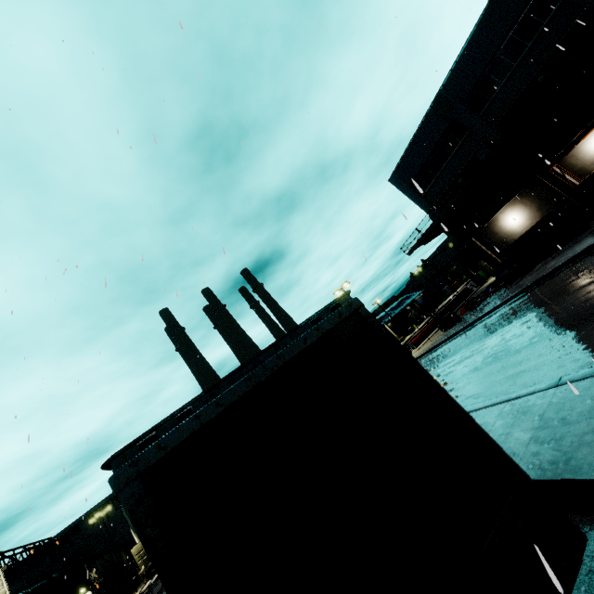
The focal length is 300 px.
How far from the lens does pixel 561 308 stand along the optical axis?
10.5 m

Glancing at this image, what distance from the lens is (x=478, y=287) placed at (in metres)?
37.7

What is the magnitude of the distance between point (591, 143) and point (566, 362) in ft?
71.8

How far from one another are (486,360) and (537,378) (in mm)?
4456

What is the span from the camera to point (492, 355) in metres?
11.9

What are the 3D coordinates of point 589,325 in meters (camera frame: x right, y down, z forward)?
(7.79, 0.75, 7.90)

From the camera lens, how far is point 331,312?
3111mm

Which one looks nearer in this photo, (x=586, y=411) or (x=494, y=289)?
(x=586, y=411)

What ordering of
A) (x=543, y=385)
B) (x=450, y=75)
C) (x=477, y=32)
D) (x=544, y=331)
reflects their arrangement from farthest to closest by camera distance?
(x=450, y=75) > (x=477, y=32) > (x=544, y=331) > (x=543, y=385)

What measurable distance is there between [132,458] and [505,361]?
38.3 ft

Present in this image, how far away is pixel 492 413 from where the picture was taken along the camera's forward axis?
23.5 feet

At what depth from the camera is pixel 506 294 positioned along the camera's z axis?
747 inches

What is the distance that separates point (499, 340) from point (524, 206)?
17784 millimetres

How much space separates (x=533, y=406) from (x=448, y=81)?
27895 millimetres

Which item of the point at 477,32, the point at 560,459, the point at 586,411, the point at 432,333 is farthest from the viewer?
the point at 432,333

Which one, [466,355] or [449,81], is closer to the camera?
[466,355]

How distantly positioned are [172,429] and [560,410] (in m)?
6.59

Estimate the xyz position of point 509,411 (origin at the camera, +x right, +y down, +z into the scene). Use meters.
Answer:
(4.76, 2.57, 6.67)

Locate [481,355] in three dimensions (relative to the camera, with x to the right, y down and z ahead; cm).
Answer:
(800, 256, 1290)

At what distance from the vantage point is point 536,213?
23906 millimetres

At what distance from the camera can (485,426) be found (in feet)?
22.6

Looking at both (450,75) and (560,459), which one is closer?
(560,459)

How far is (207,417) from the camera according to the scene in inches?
91.7
